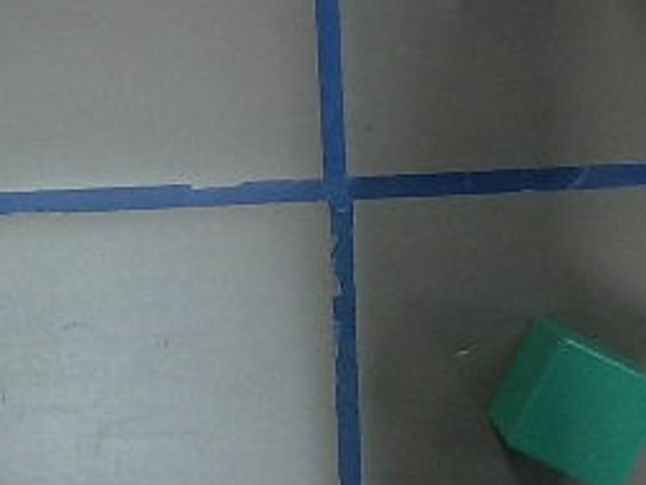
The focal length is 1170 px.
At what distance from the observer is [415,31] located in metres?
0.497

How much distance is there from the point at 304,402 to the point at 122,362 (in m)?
0.082

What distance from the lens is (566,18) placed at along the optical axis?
0.499 meters

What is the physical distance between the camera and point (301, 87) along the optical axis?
498 mm

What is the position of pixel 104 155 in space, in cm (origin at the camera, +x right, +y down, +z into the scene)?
(-9.4, -3.8, 49.8)

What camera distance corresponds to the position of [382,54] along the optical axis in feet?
1.634

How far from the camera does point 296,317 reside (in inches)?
20.13

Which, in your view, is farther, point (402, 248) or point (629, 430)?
point (402, 248)

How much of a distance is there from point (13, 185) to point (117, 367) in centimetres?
9.2

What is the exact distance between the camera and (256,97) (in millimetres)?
498

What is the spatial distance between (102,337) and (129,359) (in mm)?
16

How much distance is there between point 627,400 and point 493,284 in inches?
3.01

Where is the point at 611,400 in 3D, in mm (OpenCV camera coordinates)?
(114, 62, 472)

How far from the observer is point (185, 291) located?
0.508 m

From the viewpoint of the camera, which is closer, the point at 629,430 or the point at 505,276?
the point at 629,430

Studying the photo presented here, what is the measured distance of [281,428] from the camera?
1.698ft

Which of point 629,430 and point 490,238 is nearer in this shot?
point 629,430

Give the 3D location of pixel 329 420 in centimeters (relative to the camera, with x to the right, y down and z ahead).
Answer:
(0.3, 7.9, 51.8)

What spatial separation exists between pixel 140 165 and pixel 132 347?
8.0 cm

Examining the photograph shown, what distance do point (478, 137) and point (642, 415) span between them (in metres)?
0.132

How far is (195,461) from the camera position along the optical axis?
1.699 feet
